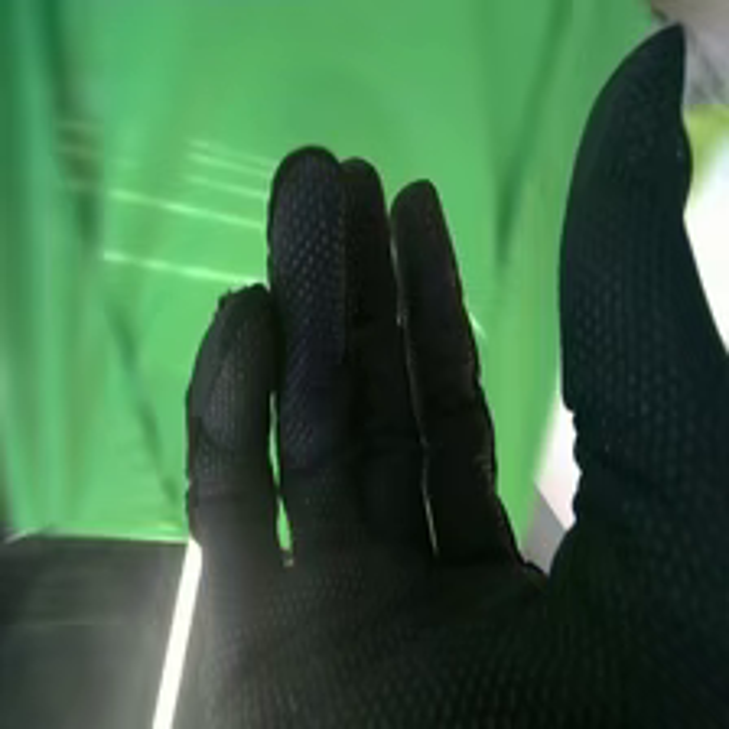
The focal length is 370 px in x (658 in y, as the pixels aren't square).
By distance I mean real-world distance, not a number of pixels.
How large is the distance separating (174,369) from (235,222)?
0.36 m

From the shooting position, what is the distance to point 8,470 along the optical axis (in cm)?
117.2

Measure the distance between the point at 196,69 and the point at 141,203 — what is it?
28.9cm

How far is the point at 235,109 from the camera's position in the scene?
103.3 cm

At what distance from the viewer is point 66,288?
1.10m

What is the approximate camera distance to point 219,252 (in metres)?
1.13

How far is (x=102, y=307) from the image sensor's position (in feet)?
3.72

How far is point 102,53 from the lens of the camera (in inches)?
38.48

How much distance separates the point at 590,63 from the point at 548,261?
15.04 inches

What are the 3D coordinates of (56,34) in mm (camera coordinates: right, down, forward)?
(-808, -479, 948)

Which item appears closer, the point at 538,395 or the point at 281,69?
the point at 281,69

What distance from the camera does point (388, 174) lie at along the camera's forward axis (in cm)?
113.3

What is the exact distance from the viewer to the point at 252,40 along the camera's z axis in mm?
985

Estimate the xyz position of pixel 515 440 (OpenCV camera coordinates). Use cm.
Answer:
(57.6, 17.3, 143.1)

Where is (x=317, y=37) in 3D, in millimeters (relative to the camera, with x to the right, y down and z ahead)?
(-138, -497, 996)

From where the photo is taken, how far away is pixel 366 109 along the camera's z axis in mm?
1069

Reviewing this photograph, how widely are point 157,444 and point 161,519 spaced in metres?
0.16

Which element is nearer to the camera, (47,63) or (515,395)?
(47,63)

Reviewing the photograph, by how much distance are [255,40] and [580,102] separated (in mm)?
1051

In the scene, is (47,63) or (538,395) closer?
(47,63)

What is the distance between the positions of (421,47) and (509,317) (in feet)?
1.97
